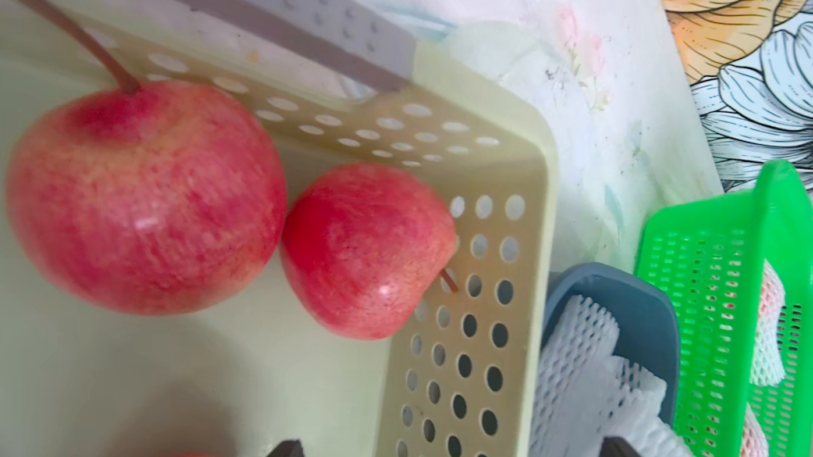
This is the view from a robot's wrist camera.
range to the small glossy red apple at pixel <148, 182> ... 9 centimeters
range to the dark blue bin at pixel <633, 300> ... 25 centimeters
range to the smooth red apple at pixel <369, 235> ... 12 centimeters
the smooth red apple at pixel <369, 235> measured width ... 5 centimeters
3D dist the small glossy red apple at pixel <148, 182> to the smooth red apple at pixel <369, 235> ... 6 centimeters
